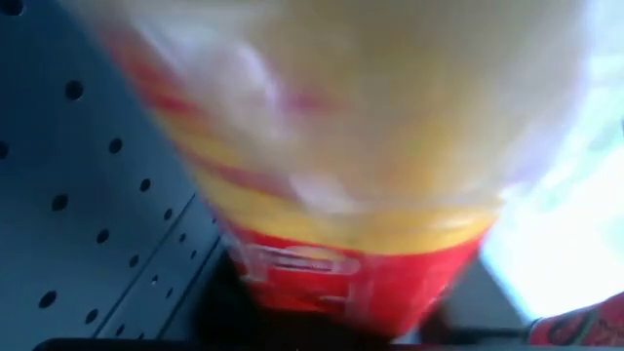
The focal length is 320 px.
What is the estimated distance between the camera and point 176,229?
158 mm

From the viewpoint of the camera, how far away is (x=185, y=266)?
0.581 ft

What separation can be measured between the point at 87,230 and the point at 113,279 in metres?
0.031

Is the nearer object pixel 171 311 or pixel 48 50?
pixel 48 50

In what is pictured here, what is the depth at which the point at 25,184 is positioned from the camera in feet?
0.268

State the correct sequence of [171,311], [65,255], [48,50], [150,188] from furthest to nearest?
[171,311]
[150,188]
[65,255]
[48,50]

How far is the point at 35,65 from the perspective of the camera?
7.6 cm

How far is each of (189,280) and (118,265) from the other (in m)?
0.066

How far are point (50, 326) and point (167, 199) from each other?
0.059 metres

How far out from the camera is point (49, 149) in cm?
8.5

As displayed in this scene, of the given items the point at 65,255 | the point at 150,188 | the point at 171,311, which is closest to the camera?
the point at 65,255

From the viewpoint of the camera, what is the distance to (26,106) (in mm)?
77

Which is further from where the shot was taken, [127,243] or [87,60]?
[127,243]

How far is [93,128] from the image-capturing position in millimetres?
95

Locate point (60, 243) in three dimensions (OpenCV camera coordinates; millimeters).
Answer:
(-78, 20, 98)

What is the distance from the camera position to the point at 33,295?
9.5cm

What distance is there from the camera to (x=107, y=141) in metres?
0.102

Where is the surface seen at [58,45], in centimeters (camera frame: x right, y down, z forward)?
(-6.4, -3.3, 7.9)

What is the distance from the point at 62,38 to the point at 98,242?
0.067 meters

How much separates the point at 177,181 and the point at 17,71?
7.8cm

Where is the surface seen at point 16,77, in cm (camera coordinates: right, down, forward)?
(-6.8, -2.3, 7.3)

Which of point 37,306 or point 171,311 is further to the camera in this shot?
point 171,311
